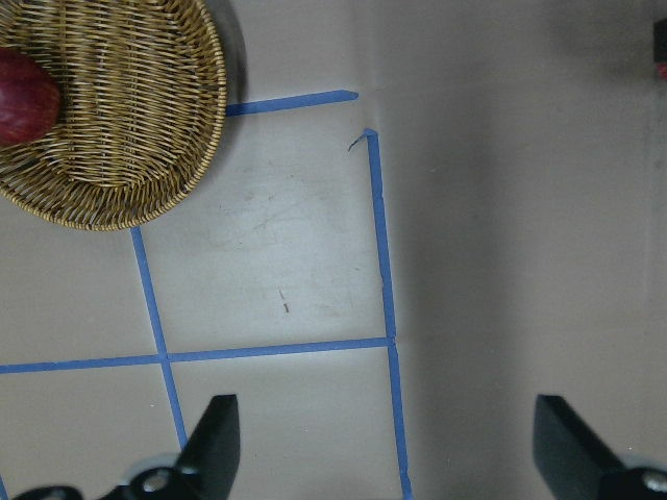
Which sits closer to the camera, point (18, 457) or the basket at (137, 136), in this frame?
Answer:
the basket at (137, 136)
Point (360, 328) is how far from the camera in mm?
Answer:
475 mm
Looking at this photo, what's the depth of point (58, 246) in mm?
Answer:
474 mm
Estimate the camera's range to point (151, 67). Measure in mm.
Answer:
419 mm
Can you tell how far point (264, 199) is from the camera in mm?
Answer:
449 mm
How far off is point (425, 181) from whoever took this picture in mm?
Answer:
435 mm
What distance separates point (593, 475) from the camera in mm?
Answer:
111 mm
